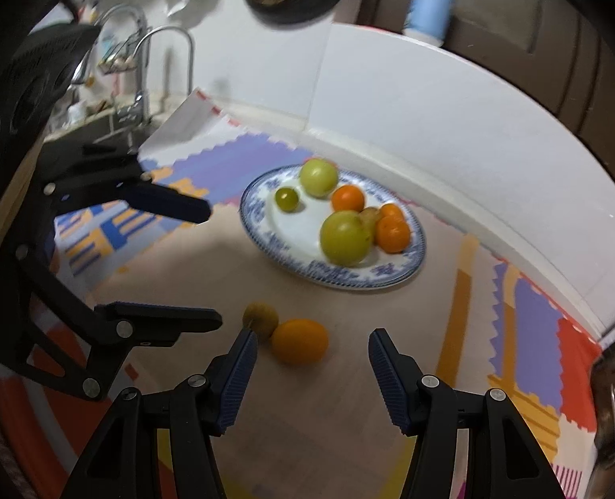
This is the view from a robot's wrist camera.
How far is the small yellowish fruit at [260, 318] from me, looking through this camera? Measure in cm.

15.7 cm

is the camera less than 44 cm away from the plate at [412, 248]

yes

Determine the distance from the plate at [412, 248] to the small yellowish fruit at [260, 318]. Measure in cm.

18.8 cm

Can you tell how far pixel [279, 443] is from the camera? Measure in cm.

11.7 cm

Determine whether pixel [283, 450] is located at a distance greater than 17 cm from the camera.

no

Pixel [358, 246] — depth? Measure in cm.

20.5 cm

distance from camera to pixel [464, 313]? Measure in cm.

21.9 cm

